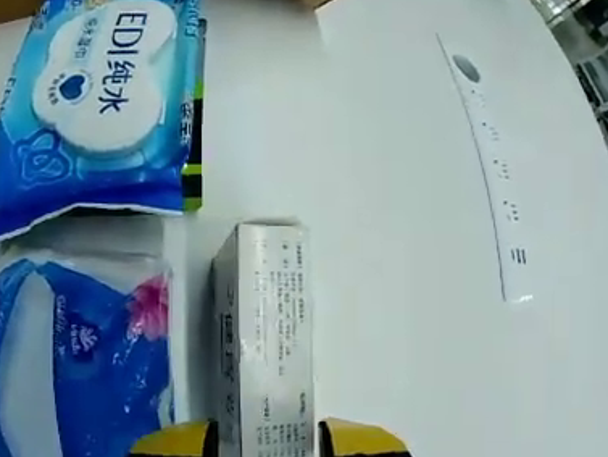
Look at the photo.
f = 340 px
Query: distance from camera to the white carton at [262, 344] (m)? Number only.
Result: 0.110
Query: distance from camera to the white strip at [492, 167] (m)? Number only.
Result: 0.286
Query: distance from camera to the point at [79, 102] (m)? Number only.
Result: 0.133
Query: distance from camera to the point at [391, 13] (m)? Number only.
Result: 0.306
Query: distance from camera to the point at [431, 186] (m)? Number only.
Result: 0.245
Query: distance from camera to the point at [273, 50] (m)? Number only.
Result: 0.230
